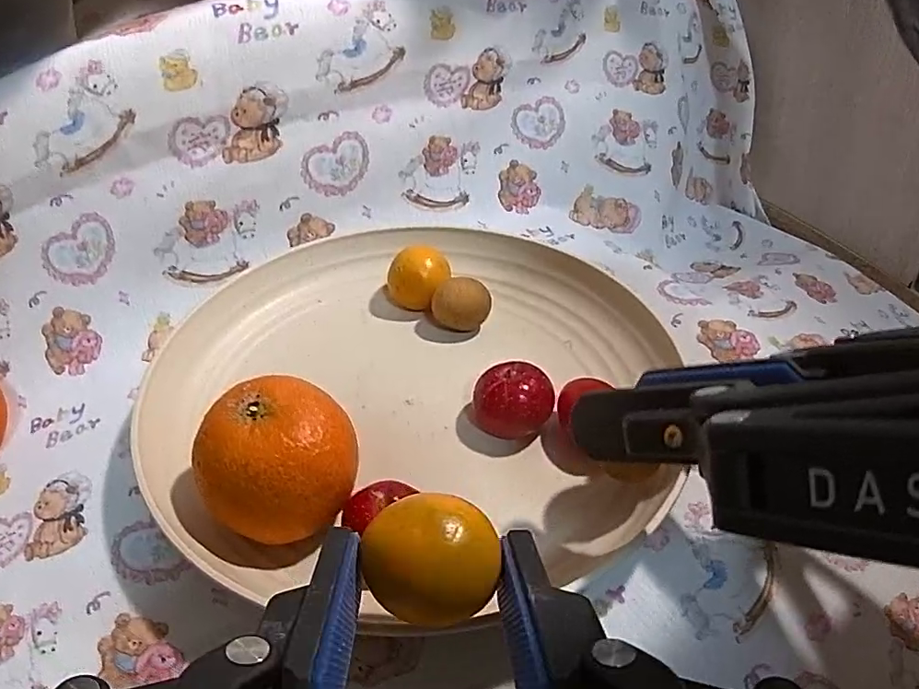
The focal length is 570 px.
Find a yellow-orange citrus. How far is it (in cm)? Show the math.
Position in the image: (431, 560)
Edges: (360, 559), (501, 559)
Size in pixels = 501 − 360 = 141 px
Actual size ≈ 2.8 cm
Distance = focal length × actual size ÷ size in pixels = 570 × 2.8 ÷ 141 = 11.3 cm
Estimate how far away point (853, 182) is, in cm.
29.7
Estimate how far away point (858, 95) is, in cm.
26.0
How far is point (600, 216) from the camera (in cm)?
34.0
